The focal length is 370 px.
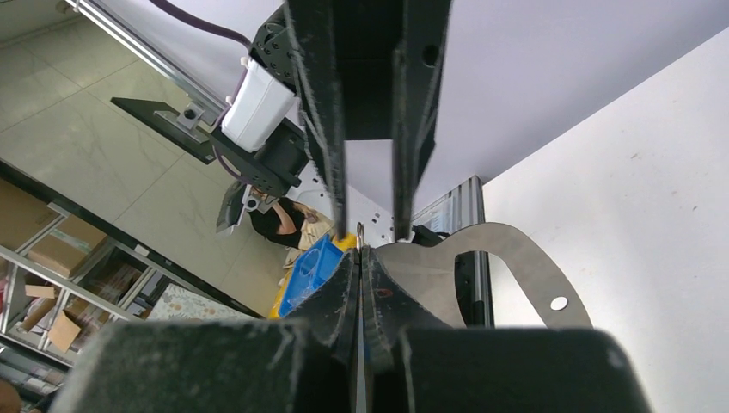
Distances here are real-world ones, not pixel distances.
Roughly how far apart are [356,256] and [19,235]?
2.769m

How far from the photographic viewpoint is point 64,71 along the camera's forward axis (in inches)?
104.43

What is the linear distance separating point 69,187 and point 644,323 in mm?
2938

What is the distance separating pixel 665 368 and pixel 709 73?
1.403 feet

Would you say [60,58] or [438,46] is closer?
[438,46]

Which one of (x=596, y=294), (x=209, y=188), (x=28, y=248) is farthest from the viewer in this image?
(x=209, y=188)

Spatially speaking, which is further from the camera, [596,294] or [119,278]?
[119,278]

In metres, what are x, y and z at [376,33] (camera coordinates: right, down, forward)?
(0.006, -0.085, 0.179)

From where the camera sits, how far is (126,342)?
3.2 centimetres

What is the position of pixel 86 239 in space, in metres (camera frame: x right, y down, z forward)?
(-1.721, 0.184, 2.269)

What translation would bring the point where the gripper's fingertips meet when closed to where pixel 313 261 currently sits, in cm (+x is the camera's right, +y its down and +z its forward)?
(-14.4, 12.6, 89.3)

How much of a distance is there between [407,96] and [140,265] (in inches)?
112.22

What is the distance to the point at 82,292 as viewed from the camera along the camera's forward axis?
222.0 centimetres

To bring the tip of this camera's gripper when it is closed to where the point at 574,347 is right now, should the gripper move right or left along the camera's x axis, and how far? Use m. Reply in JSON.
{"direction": "right", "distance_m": 0.019}

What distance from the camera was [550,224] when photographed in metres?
0.573

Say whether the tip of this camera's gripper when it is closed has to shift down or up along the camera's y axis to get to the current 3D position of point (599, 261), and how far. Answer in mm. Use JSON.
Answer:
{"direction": "down", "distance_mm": 48}

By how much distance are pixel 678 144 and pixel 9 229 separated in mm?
2898

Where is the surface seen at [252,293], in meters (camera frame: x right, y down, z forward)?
(-0.842, 0.626, 2.764)

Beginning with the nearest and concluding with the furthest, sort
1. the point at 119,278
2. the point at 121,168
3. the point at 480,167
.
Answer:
the point at 480,167
the point at 119,278
the point at 121,168

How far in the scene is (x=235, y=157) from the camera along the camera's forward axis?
0.492m

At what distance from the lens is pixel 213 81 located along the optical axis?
829mm

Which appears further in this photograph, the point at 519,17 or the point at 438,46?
the point at 519,17

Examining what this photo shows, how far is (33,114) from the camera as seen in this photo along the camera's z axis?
2402 millimetres

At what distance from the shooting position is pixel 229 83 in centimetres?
82.3

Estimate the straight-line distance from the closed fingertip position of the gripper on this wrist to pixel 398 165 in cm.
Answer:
4.3

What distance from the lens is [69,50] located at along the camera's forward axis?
274.7 centimetres

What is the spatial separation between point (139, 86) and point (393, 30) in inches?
135.34
